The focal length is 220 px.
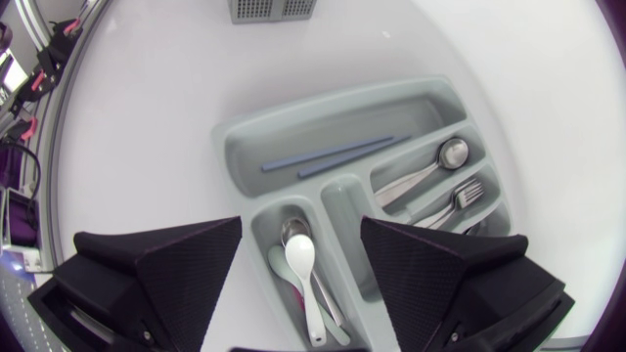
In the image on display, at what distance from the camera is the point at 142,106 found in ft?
0.73

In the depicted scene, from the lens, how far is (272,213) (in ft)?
0.65

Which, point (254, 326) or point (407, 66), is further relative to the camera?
point (407, 66)

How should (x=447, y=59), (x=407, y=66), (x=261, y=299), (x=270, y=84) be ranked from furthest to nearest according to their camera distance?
(x=447, y=59) > (x=407, y=66) > (x=270, y=84) > (x=261, y=299)

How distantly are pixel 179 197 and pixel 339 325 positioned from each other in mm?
215

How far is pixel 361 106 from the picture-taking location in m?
0.27

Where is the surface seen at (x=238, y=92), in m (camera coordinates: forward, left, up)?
(0.258, 0.082, 0.090)

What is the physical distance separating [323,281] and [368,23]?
46.4 centimetres

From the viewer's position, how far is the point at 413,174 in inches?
10.43

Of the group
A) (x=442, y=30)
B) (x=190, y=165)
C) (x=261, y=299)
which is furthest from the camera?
(x=442, y=30)

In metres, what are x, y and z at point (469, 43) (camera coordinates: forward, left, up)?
(0.415, -0.456, 0.334)

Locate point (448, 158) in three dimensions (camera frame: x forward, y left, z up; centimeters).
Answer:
(28.1, -21.5, 0.9)

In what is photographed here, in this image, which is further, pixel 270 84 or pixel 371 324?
pixel 270 84

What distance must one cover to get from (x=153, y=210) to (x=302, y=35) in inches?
12.97

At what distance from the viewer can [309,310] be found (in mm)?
189

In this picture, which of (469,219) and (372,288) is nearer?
(372,288)

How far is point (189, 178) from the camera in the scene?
0.21 m

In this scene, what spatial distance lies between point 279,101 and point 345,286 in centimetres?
21.8

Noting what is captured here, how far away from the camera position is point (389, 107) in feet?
0.98

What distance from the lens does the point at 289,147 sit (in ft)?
0.81

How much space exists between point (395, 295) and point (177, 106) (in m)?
0.28

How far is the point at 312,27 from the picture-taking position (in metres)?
0.34

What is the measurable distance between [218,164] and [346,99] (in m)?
0.15
